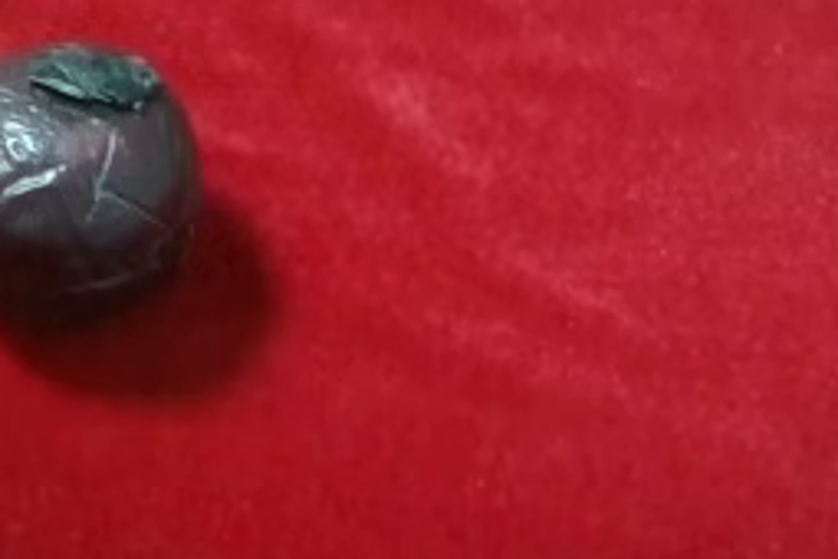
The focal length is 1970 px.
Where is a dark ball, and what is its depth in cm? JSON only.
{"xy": [60, 175], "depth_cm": 39.1}
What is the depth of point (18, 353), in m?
0.420
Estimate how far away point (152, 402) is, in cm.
41.5
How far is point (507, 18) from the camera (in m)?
0.492
